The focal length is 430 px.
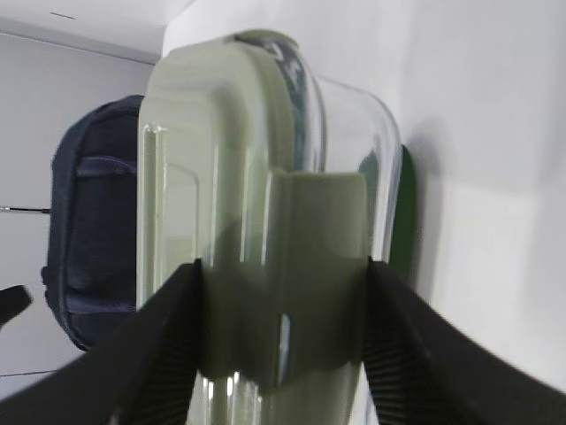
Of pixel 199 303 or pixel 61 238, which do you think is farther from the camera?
pixel 61 238

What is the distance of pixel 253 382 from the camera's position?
99 millimetres

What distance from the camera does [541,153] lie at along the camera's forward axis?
0.715 ft

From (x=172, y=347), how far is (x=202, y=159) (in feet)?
0.157

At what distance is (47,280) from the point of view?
393mm

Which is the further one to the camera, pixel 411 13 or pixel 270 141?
pixel 411 13

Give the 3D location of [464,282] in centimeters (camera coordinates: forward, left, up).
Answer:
(25.1, -10.3, -4.9)

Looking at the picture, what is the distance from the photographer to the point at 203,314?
107 millimetres

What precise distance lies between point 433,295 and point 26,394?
0.246m

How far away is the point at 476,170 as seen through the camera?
24.9cm

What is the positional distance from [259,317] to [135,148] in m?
0.300

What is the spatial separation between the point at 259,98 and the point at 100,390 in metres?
0.062

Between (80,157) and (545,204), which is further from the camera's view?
(80,157)

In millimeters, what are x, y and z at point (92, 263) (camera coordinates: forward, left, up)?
(358, 158, -55)

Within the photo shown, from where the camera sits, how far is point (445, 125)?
0.886 ft

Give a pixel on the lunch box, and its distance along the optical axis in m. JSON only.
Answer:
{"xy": [266, 177], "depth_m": 0.091}

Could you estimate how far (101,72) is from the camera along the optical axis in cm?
123.6

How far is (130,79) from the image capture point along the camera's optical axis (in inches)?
49.71
